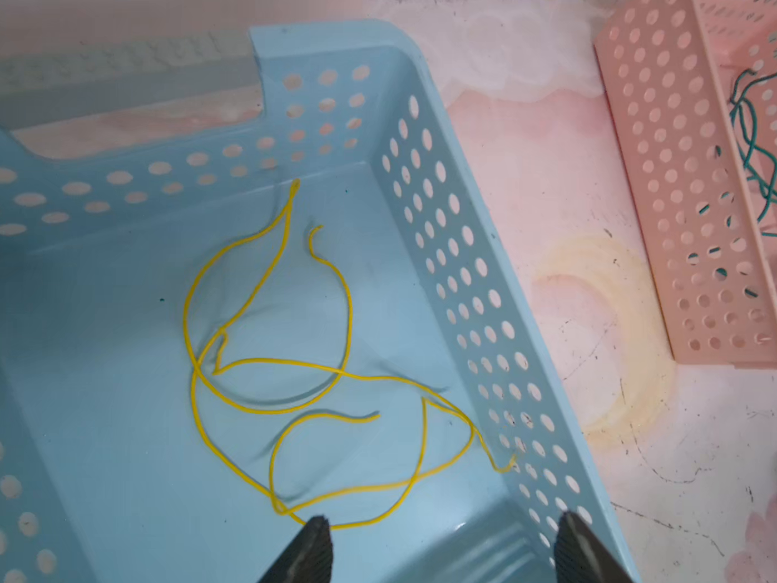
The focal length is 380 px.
I need to center on the blue basket seen at (97, 543). Shift left or right?
A: right
B: left
B
I need to center on the pink basket seen at (675, 49). Shift left or right?
A: left
B: right
B
Based on the wrist camera, what up or down move of the end effector aligns it with the pink basket seen at (675, 49)?
A: down by 129 mm
B: up by 129 mm
B
